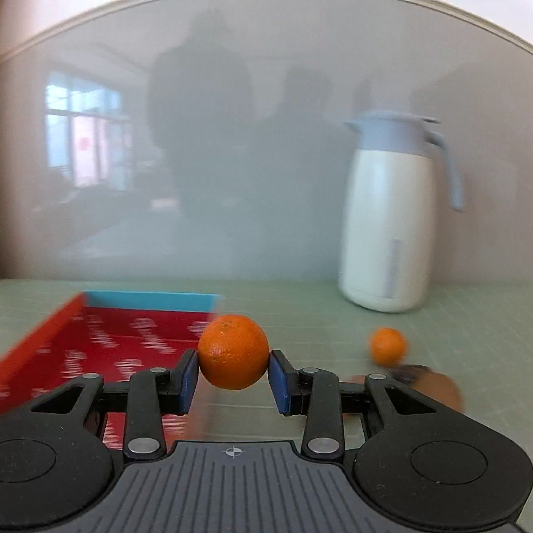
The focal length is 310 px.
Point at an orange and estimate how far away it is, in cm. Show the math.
Position in the image: (233, 351)
Edge pixels: (197, 346), (268, 358)
Span in the image = sqrt((268 - 197)^2 + (358 - 346)^2) = 72 px
Real span: about 3.2 cm
Distance from the camera = focal length * real span / span in the image = 310 * 3.2 / 72 = 13.8 cm
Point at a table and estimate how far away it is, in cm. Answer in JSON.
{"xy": [316, 299], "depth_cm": 41.4}
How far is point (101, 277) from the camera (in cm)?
54.4
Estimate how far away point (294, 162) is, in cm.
43.2
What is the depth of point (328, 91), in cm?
38.3
